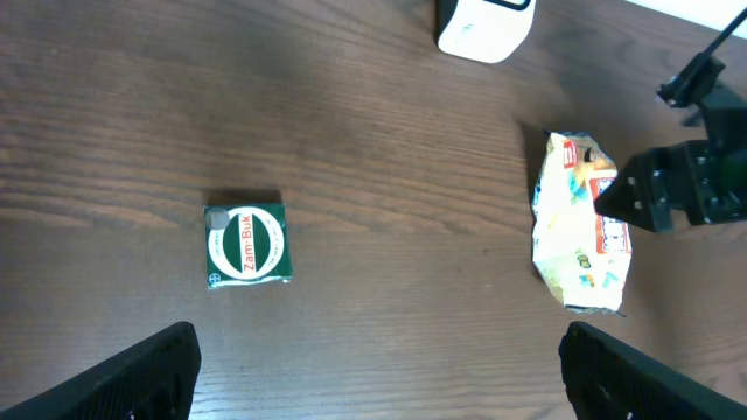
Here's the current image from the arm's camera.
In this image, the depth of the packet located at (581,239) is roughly 15.2 inches.
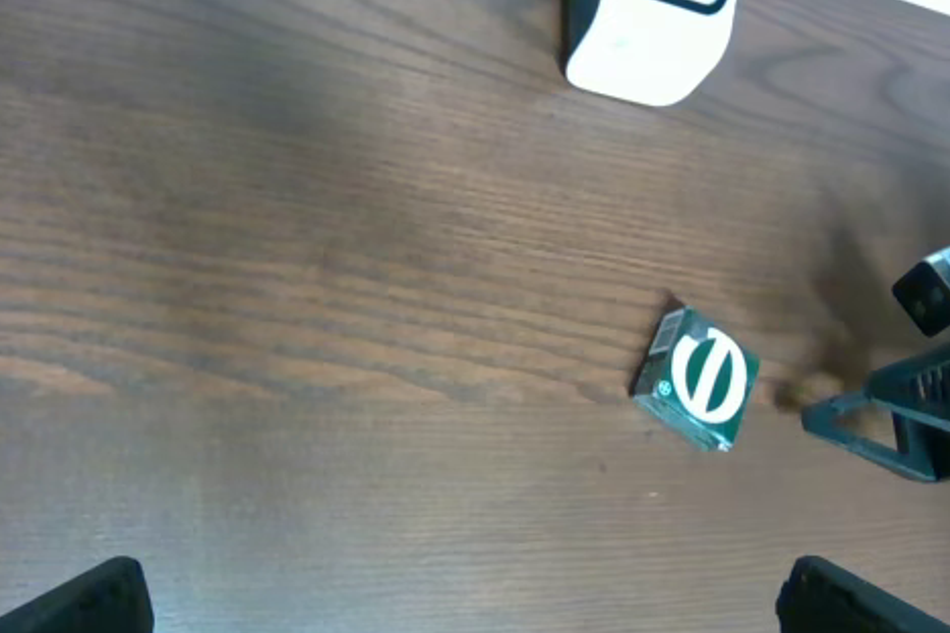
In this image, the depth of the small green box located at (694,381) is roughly 14.7 inches.
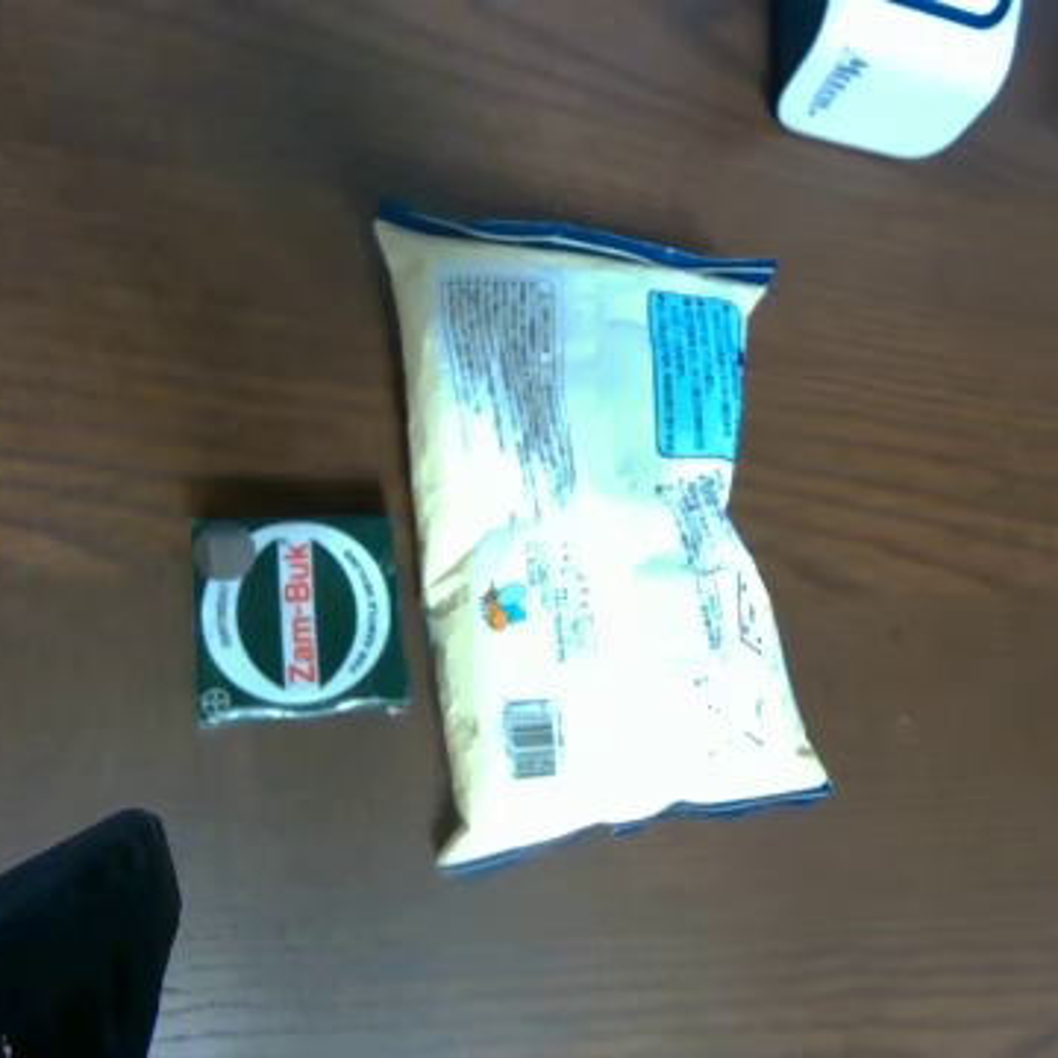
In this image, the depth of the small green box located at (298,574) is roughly 11.6 inches.
